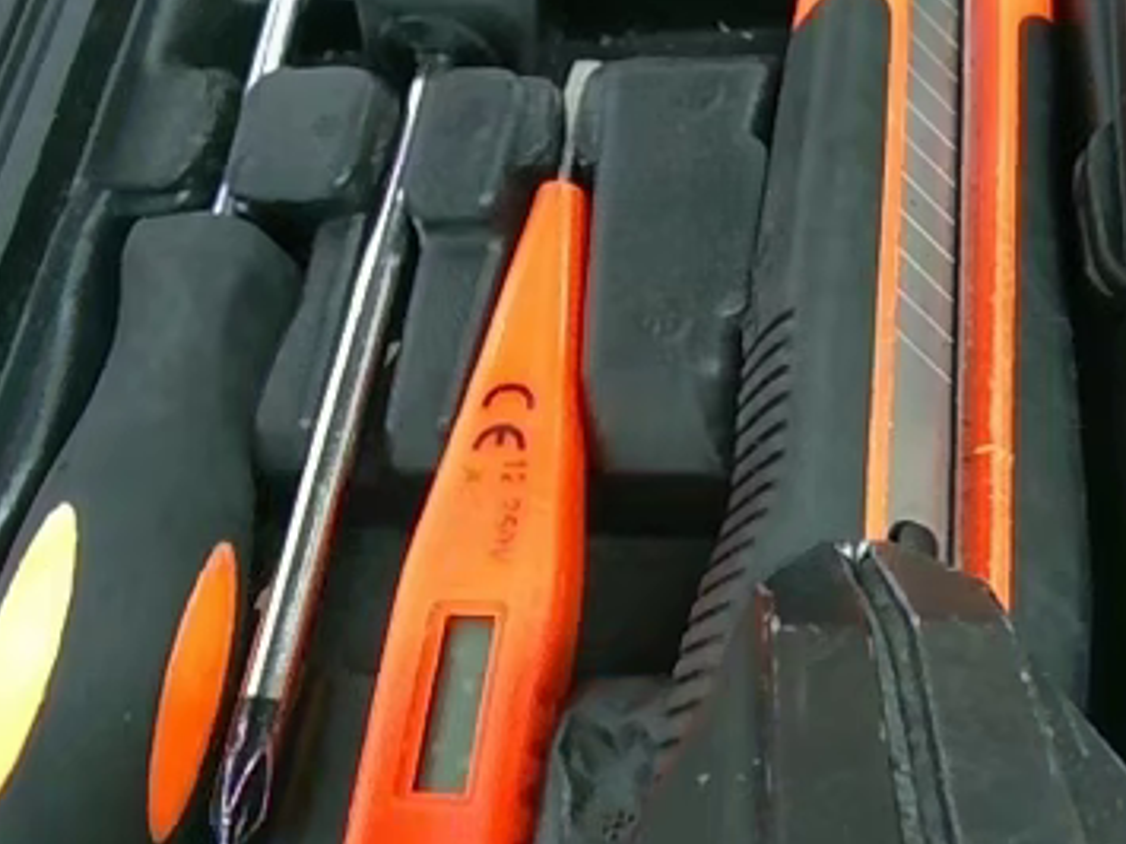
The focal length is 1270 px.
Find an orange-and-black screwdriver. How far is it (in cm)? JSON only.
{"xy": [483, 629], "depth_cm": 12.0}
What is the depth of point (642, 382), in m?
0.127
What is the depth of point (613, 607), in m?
0.128
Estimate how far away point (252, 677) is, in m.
0.124
